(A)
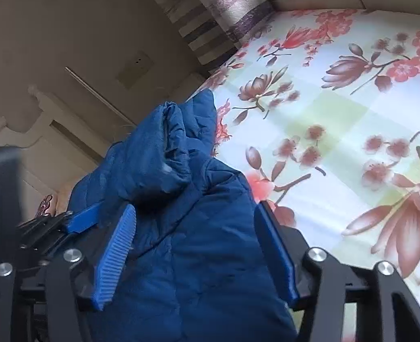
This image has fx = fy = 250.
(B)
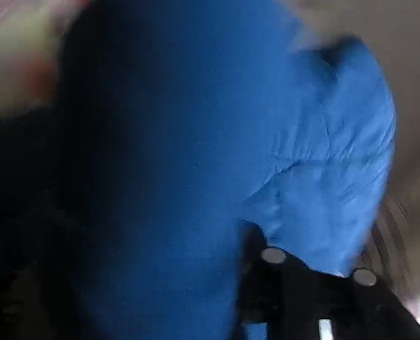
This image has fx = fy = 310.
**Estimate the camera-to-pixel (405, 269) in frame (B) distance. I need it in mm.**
around 698 millimeters

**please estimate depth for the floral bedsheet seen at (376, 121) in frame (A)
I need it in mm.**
around 143 millimeters

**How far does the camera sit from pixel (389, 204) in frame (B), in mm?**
around 906 millimeters

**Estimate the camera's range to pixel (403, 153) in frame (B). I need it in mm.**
around 1071 millimeters

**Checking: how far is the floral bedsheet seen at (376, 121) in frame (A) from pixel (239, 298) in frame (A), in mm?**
around 144 millimeters

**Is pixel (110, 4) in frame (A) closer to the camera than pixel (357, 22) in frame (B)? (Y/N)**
Y

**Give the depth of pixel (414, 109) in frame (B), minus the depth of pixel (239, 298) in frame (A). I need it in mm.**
881 millimeters

